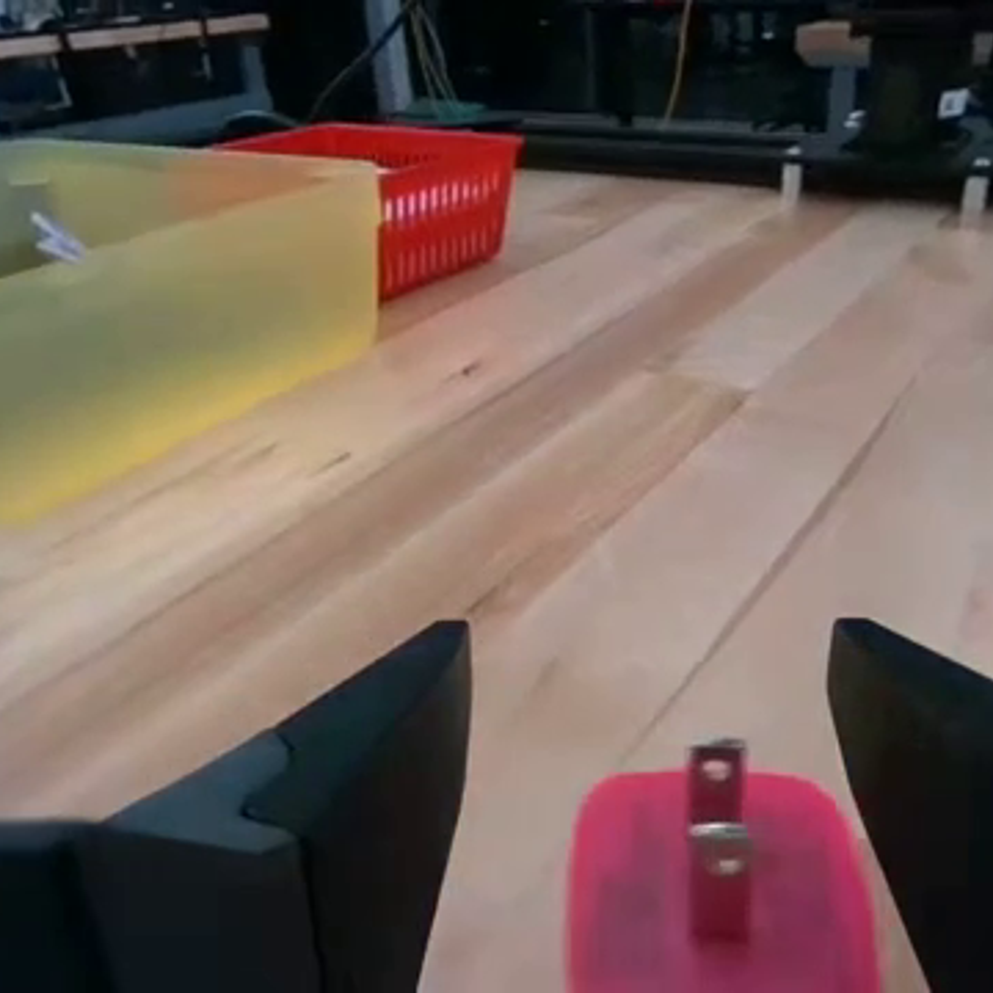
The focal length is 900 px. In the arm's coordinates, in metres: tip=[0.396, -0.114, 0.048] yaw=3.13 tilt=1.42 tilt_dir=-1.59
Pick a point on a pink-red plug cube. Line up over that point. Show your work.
Pink-red plug cube: at (724, 881)
Going straight down, the gripper lands at: (651, 763)
Gap right in the picture ≈ 0.005 m
Gap up in the picture ≈ -0.025 m
Picture right, in the arm's axes = (cos(yaw), sin(yaw)) = (cos(3.13), sin(3.13)) = (-1.000, 0.012)
Picture up, in the arm's axes = (-sin(yaw), cos(yaw)) = (-0.012, -1.000)
Move = gap right * picture right + gap up * picture up = 0.005 * (-1.000, 0.012) + (-0.025) * (-0.012, -1.000) = (-0.005, 0.025) m
Goal = tip + move = (0.396, -0.114) + (-0.005, 0.025) = (0.391, -0.089) m
Length of the move = sqrt((-0.005)^2 + 0.025^2) = 0.025 m
Already lined up (within 0.02 m)? 0.025 >= 0.02, so no
